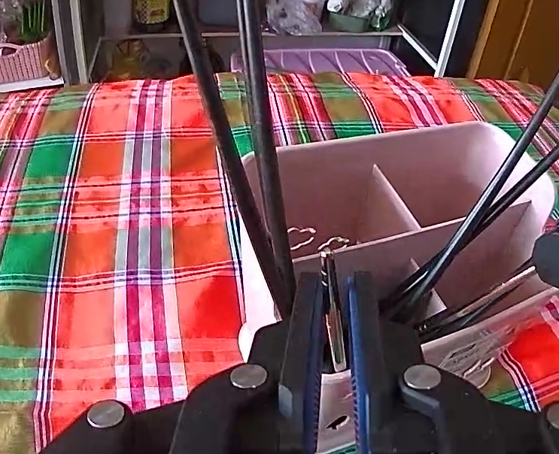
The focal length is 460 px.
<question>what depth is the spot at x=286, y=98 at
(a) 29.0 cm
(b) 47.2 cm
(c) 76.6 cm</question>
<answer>(b) 47.2 cm</answer>
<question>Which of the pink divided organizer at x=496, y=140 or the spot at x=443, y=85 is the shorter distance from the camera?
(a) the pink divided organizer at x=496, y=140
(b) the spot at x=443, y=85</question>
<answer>(a) the pink divided organizer at x=496, y=140</answer>
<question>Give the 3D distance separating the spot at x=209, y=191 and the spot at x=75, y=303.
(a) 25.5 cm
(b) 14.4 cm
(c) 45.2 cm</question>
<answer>(b) 14.4 cm</answer>
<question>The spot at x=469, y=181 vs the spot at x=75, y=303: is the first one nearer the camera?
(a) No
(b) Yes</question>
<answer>(b) Yes</answer>
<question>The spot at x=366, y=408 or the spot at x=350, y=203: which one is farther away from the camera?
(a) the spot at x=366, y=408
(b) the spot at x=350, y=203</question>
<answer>(b) the spot at x=350, y=203</answer>
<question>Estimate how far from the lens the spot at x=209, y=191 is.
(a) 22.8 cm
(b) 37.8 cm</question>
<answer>(b) 37.8 cm</answer>
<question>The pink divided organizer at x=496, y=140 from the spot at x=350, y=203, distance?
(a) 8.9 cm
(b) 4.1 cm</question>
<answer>(a) 8.9 cm</answer>
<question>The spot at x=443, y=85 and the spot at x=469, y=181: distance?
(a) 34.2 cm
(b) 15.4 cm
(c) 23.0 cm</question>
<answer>(a) 34.2 cm</answer>
